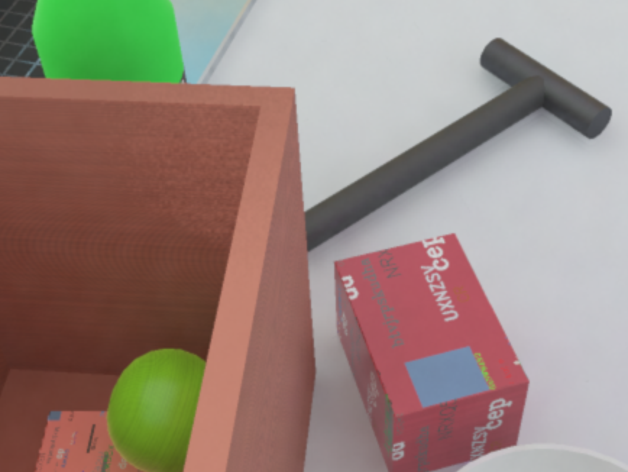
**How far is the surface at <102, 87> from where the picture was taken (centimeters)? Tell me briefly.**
Seen from the camera, the surface at <102, 87> lies at a depth of 45.7cm.

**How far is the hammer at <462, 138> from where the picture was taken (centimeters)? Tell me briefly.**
Seen from the camera, the hammer at <462, 138> lies at a depth of 71.5cm.

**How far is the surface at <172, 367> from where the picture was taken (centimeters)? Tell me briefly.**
Seen from the camera, the surface at <172, 367> lies at a depth of 51.1cm.

